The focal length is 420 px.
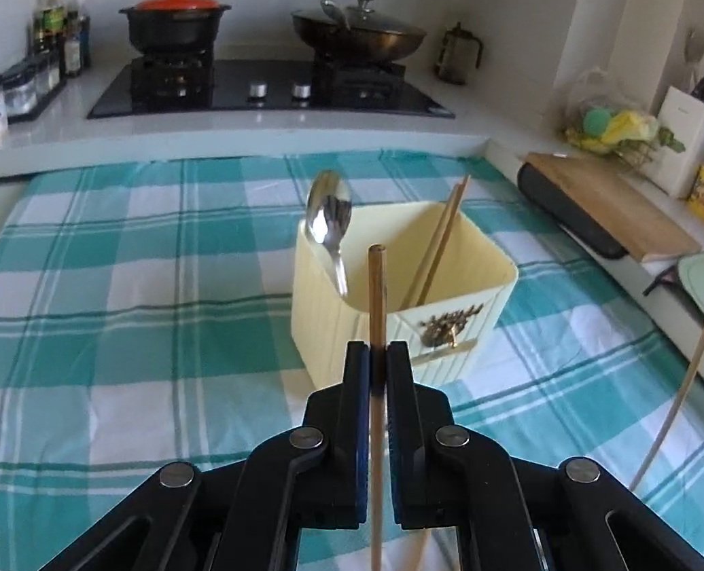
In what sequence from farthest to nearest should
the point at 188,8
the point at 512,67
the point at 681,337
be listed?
1. the point at 512,67
2. the point at 188,8
3. the point at 681,337

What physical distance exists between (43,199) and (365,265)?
498 millimetres

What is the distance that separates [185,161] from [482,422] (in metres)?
0.575

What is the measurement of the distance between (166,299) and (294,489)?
0.385 m

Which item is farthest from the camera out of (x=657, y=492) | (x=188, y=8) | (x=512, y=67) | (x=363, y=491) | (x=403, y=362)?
(x=512, y=67)

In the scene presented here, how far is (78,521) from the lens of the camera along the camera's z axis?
0.745 ft

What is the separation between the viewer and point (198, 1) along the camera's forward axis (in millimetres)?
675

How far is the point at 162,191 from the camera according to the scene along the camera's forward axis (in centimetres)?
55.8

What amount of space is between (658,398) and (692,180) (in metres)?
0.695

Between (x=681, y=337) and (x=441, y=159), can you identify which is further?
(x=441, y=159)

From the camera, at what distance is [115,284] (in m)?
0.413

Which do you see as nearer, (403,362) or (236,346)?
(403,362)

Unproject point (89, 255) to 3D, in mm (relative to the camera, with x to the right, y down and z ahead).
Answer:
(-318, -29, 436)

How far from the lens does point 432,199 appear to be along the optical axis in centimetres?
65.9

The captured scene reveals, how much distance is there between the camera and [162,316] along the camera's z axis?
0.393 m

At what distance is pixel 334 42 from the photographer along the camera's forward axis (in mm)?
768

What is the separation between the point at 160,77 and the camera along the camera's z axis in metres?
0.724

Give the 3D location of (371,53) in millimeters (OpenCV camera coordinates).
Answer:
(37, -489, 793)

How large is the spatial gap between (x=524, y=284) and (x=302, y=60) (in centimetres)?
91.4

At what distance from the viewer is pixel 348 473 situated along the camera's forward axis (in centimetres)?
7.5

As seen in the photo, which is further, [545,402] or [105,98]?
[105,98]

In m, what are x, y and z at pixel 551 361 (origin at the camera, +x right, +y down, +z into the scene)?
(0.219, 0.088, 0.423)

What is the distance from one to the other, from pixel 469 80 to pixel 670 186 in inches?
26.52
